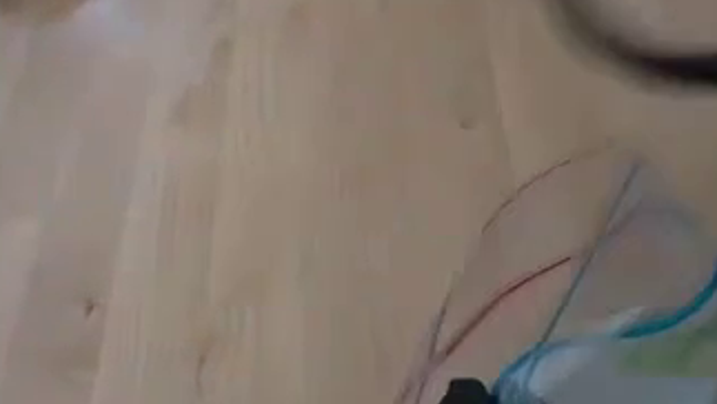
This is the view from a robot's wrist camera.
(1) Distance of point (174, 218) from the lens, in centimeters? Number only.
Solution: 33
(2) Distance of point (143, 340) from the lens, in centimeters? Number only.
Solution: 29
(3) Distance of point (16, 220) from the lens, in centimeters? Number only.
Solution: 36
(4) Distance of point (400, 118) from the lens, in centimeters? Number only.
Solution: 32
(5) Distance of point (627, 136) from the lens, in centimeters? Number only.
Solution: 28
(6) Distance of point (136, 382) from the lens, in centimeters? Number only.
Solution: 28
